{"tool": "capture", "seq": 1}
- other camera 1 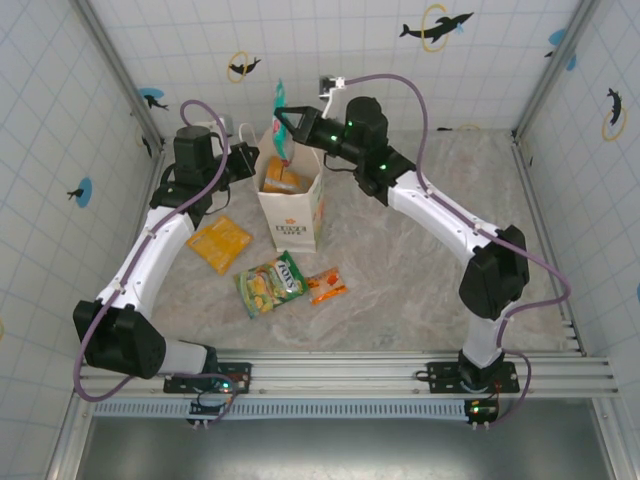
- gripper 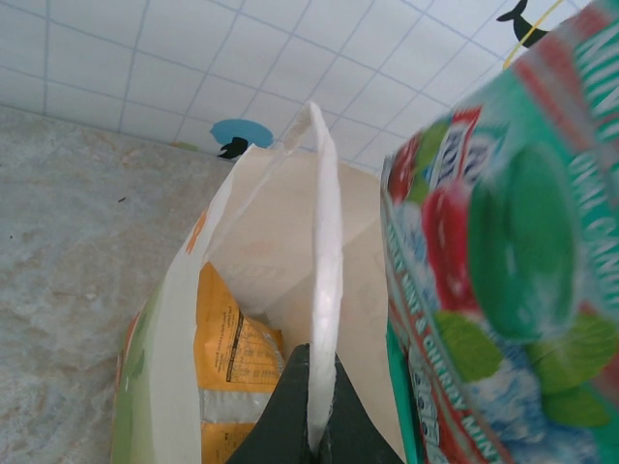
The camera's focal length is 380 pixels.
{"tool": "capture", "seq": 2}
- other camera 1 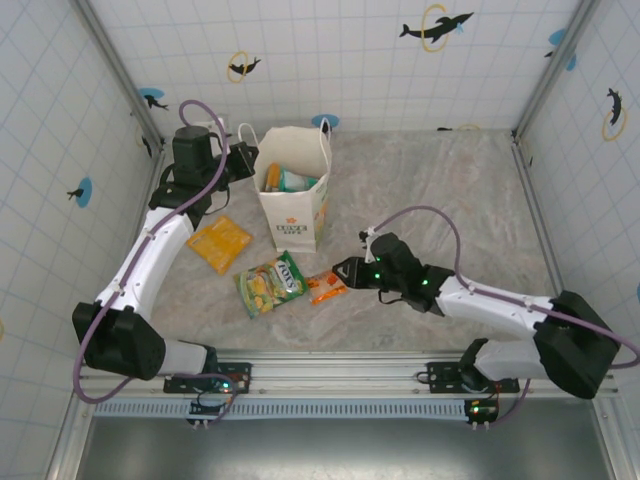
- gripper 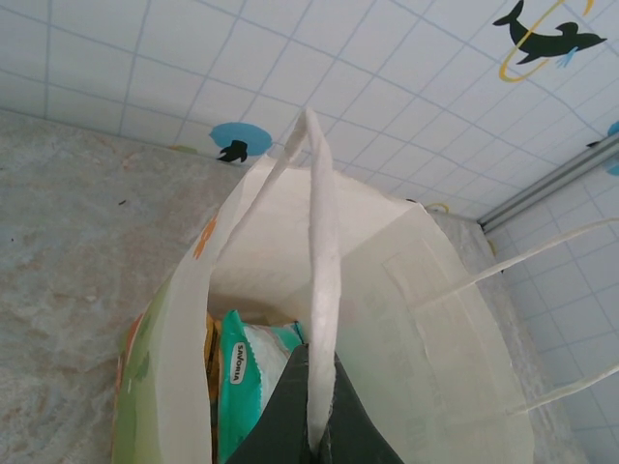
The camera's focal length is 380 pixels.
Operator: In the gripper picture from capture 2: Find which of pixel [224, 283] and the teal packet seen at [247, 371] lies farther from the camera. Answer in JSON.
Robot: {"estimate": "pixel [224, 283]"}
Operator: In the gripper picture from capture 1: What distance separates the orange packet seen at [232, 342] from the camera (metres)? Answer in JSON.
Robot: {"estimate_m": 0.219}
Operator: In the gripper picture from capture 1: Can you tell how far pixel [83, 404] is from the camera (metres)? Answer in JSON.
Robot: {"estimate_m": 0.310}
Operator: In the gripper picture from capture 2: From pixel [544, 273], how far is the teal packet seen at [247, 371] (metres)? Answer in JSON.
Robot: {"estimate_m": 0.776}
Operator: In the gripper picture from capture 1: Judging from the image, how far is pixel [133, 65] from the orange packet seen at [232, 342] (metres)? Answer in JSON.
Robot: {"estimate_m": 0.349}
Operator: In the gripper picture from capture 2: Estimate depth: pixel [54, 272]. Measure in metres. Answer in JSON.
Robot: {"estimate_m": 0.351}
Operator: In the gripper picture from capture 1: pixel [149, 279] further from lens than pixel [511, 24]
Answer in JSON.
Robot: {"estimate": false}
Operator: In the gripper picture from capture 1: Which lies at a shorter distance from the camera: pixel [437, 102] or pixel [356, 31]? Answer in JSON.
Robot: {"estimate": "pixel [356, 31]"}
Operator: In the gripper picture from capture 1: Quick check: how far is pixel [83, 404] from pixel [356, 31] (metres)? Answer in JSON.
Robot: {"estimate_m": 0.458}
